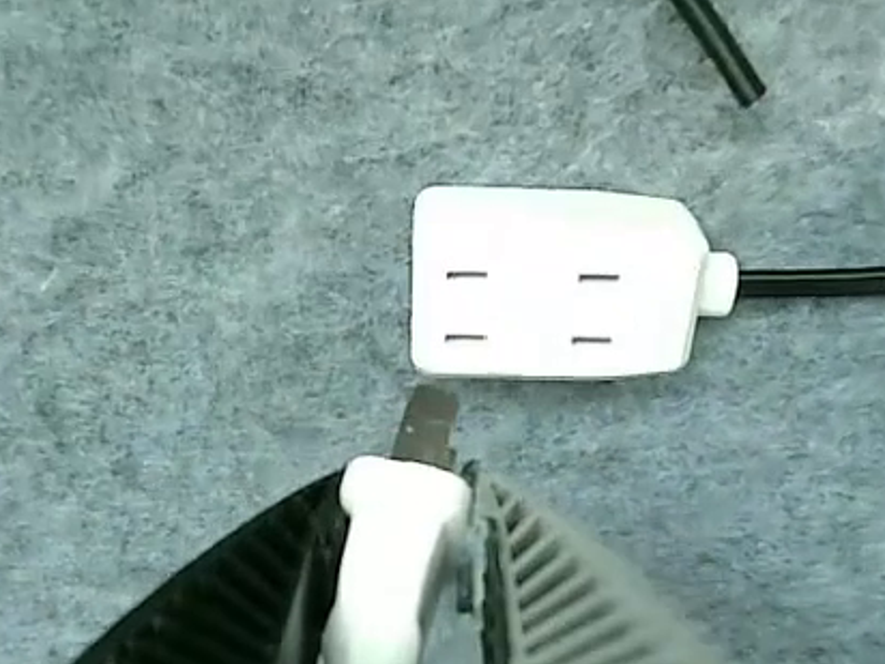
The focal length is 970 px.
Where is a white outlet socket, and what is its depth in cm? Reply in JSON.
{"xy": [559, 282], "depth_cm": 16.4}
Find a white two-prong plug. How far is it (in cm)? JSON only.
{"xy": [389, 572], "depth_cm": 11.7}
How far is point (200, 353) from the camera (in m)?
0.197
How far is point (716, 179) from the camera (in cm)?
17.4
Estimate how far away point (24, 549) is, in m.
0.227
